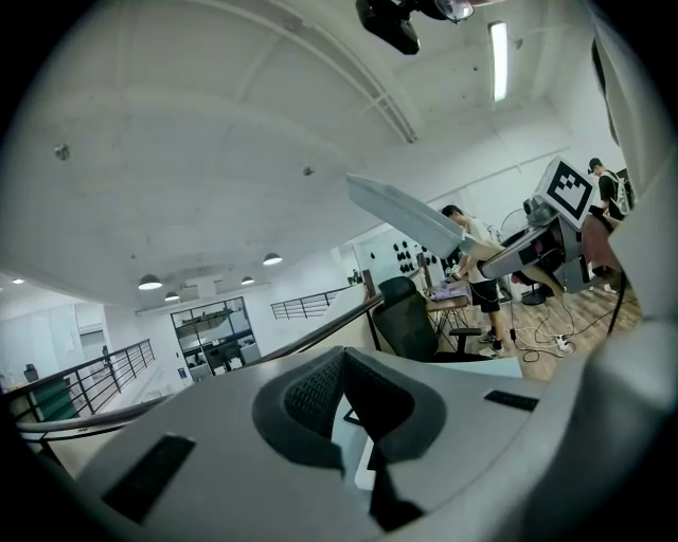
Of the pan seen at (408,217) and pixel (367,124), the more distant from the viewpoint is pixel (367,124).
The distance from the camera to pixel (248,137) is 178cm.
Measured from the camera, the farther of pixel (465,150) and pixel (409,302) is pixel (465,150).
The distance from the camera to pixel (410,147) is 260cm.
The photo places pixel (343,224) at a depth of 395cm.
